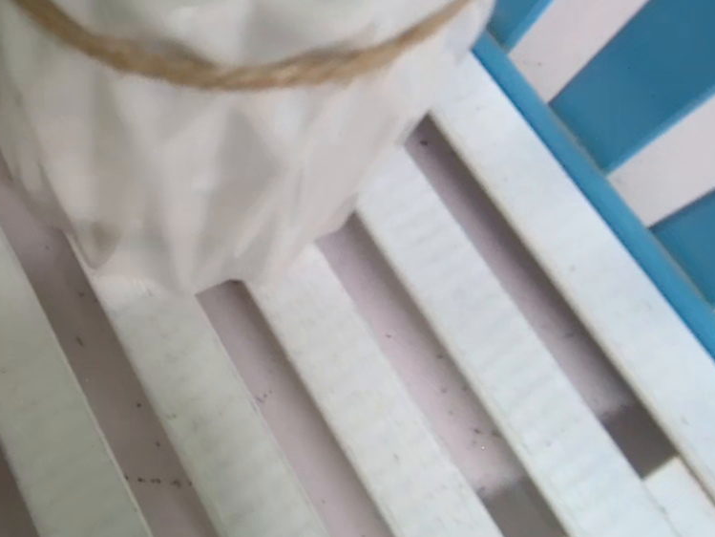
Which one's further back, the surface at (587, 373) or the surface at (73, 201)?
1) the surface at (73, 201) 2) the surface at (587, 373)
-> 2
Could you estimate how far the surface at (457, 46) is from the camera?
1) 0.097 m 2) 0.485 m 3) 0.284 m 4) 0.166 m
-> 1
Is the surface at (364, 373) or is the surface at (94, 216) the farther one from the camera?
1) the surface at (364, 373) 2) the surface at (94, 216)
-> 1
